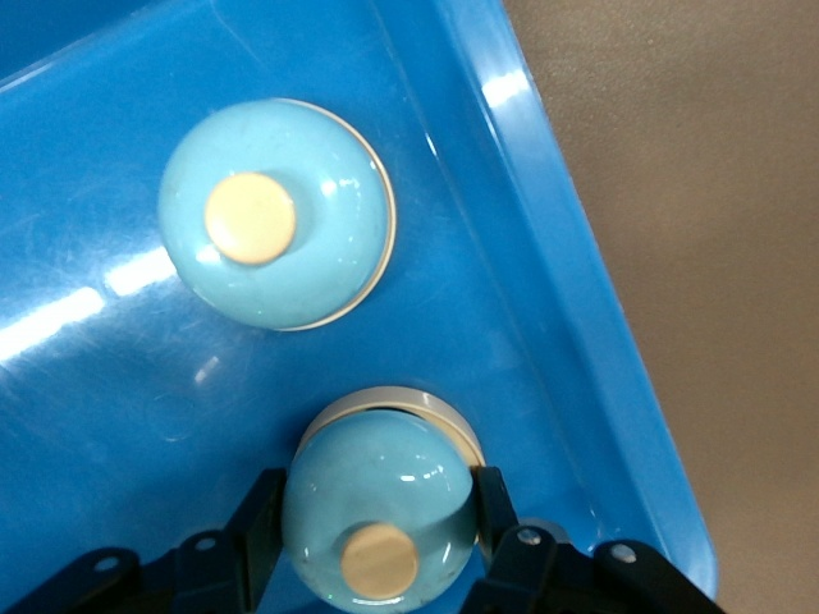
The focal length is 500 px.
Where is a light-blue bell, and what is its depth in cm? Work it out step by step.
Position in the image: (378, 505)
Edges: (283, 511), (474, 511)
Size in the image = 474 - 283 = 191 px
Real size: about 5.2 cm
Distance = focal length * real size / size in the image = 500 * 5.2 / 191 = 13.6 cm
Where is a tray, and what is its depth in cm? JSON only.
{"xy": [552, 257], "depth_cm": 12.4}
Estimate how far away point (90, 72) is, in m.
0.141
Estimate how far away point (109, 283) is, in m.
0.152
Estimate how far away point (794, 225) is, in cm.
15.5
